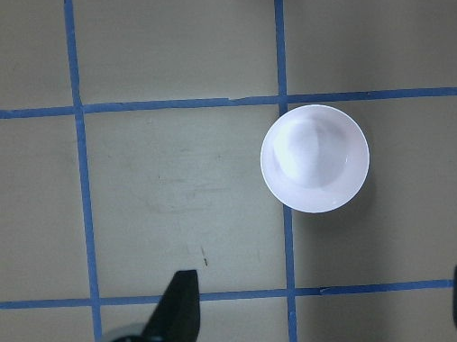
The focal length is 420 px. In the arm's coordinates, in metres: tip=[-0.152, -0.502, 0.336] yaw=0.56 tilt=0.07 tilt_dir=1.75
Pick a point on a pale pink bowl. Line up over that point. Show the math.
Pale pink bowl: at (315, 158)
Where the gripper would land: (296, 162)
Offset right in the image ≈ 0.022 m
Offset up in the image ≈ 0.004 m
Image right, in the arm's axes = (cos(yaw), sin(yaw)) = (cos(0.56), sin(0.56)) = (0.847, 0.531)
Image up, in the arm's axes = (-sin(yaw), cos(yaw)) = (-0.531, 0.847)
Move = offset right * image right + offset up * image up = 0.022 * (0.847, 0.531) + 0.004 * (-0.531, 0.847) = (0.017, 0.015) m
Target = tip + move = (-0.152, -0.502) + (0.017, 0.015) = (-0.135, -0.487) m
Length of the move = sqrt(0.017^2 + 0.015^2) = 0.023 m
Lined up before moving (within 0.02 m)? 0.023 >= 0.02, so no
